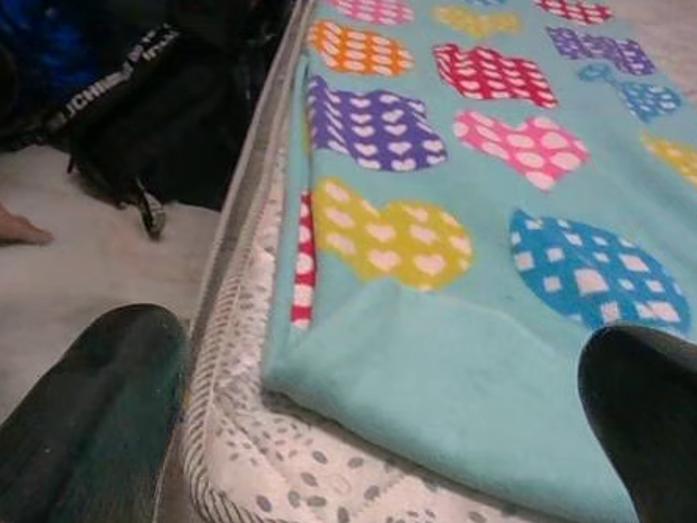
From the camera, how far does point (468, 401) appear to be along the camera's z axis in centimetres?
32.4

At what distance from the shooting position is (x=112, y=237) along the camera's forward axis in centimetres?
103.9

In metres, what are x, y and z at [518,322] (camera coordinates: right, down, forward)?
(0.104, 0.038, 0.388)

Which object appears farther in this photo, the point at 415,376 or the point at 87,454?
the point at 415,376

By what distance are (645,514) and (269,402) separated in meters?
0.249

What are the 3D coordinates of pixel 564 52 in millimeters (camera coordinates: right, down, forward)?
(283, -273, 852)

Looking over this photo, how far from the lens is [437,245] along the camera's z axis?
1.440 ft

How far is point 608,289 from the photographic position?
414 mm

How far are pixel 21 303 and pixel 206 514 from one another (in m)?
0.746

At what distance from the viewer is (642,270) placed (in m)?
0.460

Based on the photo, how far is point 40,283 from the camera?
935 mm

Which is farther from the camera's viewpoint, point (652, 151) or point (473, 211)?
point (652, 151)

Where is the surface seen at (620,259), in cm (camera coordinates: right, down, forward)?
(20.0, -0.1, 46.7)

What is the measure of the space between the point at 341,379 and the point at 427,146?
29.5cm

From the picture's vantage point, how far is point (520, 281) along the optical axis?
1.387 ft

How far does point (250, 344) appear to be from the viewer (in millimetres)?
347

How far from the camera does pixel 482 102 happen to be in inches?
25.74

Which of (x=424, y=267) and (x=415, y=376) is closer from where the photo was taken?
(x=415, y=376)

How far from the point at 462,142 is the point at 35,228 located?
73.3cm

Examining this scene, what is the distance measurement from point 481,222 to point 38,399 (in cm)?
42.5

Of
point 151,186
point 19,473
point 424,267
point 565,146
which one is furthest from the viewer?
point 151,186

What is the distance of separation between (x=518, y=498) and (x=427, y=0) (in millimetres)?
788

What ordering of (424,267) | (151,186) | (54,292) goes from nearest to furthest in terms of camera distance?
1. (424,267)
2. (54,292)
3. (151,186)
